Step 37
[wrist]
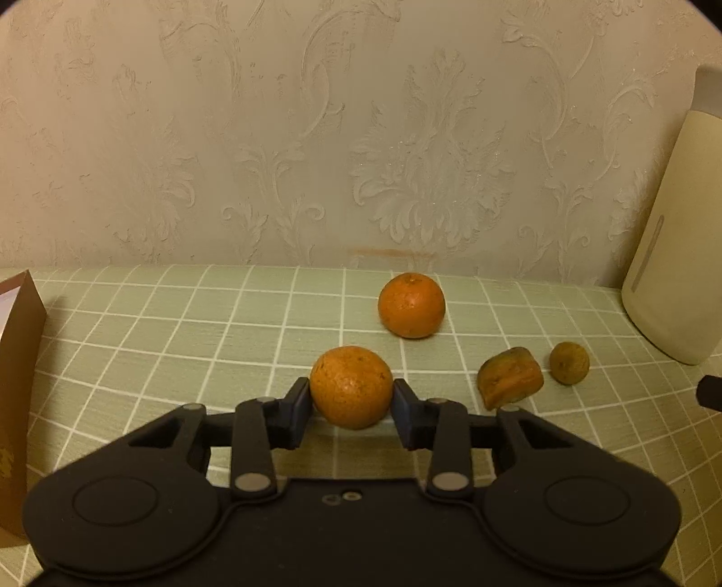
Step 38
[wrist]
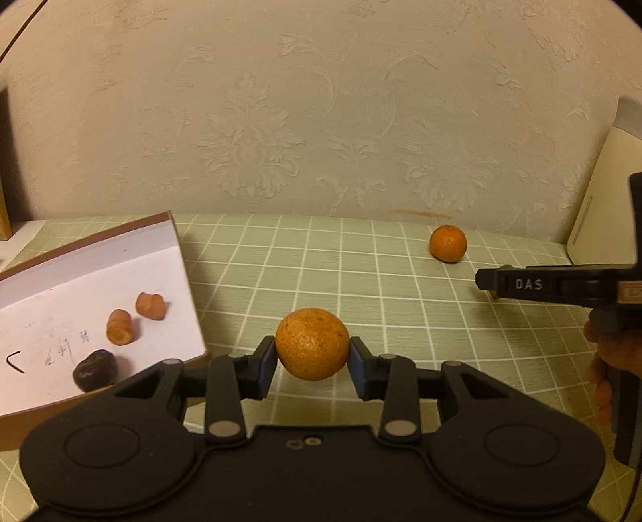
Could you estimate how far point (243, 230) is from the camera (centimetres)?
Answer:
34.7 cm
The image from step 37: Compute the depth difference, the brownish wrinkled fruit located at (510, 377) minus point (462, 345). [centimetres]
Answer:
-5.4 cm
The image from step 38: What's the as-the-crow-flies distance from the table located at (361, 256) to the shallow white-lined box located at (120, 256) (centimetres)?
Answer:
27.0 cm
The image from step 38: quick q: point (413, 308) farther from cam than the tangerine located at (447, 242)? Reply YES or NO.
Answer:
NO
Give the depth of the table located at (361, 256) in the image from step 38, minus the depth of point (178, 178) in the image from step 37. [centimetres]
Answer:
6.5 cm
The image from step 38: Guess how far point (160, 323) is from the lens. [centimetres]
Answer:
23.0 cm
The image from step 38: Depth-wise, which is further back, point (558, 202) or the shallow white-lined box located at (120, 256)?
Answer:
point (558, 202)
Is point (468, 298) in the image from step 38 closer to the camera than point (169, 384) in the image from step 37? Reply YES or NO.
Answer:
NO
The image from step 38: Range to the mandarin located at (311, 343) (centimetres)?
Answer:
13.3 cm
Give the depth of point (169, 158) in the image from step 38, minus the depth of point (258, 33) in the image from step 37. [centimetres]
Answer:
18.1 cm
